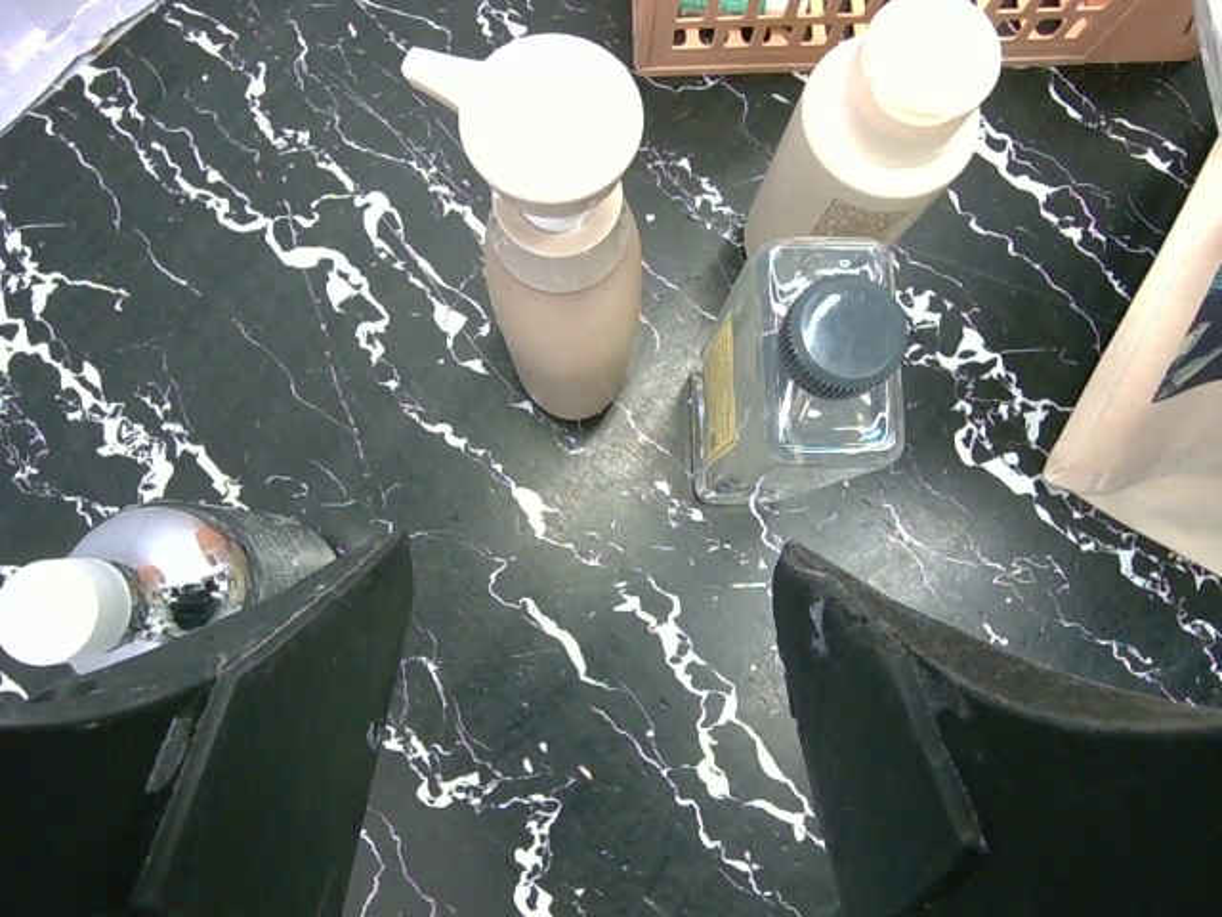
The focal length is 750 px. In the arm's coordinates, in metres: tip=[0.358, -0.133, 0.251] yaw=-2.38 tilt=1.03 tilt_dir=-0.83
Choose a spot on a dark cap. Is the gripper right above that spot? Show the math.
Dark cap: at (842, 339)
Spot straight below the gripper: (580, 572)
Offset right in the image ≈ 0.073 m
Offset up in the image ≈ 0.064 m
Image right, in the arm's axes = (cos(yaw), sin(yaw)) = (cos(-2.38), sin(-2.38)) = (-0.724, -0.690)
Image up, in the arm's axes = (-sin(yaw), cos(yaw)) = (0.690, -0.724)
Move = offset right · image right + offset up · image up = 0.073 · (-0.724, -0.690) + 0.064 · (0.690, -0.724) = (-0.009, -0.097) m
New position = tip + move = (0.358, -0.133) + (-0.009, -0.097) = (0.349, -0.230) m
Length of the move = √((-0.009)² + (-0.097)²) = 0.097 m
Lined up (within 0.02 m)? 0.097 ≥ 0.02, so no
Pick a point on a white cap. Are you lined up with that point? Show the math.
White cap: at (65, 606)
Spot straight below the gripper: (580, 572)
Offset right in the image ≈ -0.150 m
Offset up in the image ≈ -0.013 m
Image right, in the arm's axes = (cos(yaw), sin(yaw)) = (cos(-2.38), sin(-2.38)) = (-0.724, -0.690)
Image up, in the arm's axes = (-sin(yaw), cos(yaw)) = (0.690, -0.724)
Move = offset right · image right + offset up · image up = -0.150 · (-0.724, -0.690) + (-0.013) · (0.690, -0.724) = (0.100, 0.113) m
New position = tip + move = (0.358, -0.133) + (0.100, 0.113) = (0.458, -0.020) m
Length of the move = √(0.100² + 0.113²) = 0.151 m
Lined up (within 0.02 m)? 0.151 ≥ 0.02, so no
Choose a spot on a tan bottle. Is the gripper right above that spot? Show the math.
Tan bottle: at (884, 125)
Spot straight below the gripper: (580, 572)
Offset right in the image ≈ 0.103 m
Offset up in the image ≈ 0.153 m
Image right, in the arm's axes = (cos(yaw), sin(yaw)) = (cos(-2.38), sin(-2.38)) = (-0.724, -0.690)
Image up, in the arm's axes = (-sin(yaw), cos(yaw)) = (0.690, -0.724)
Move = offset right · image right + offset up · image up = 0.103 · (-0.724, -0.690) + 0.153 · (0.690, -0.724) = (0.031, -0.182) m
New position = tip + move = (0.358, -0.133) + (0.031, -0.182) = (0.389, -0.315) m
Length of the move = √(0.031² + (-0.182)²) = 0.185 m
Lined up (within 0.02 m)? 0.185 ≥ 0.02, so no
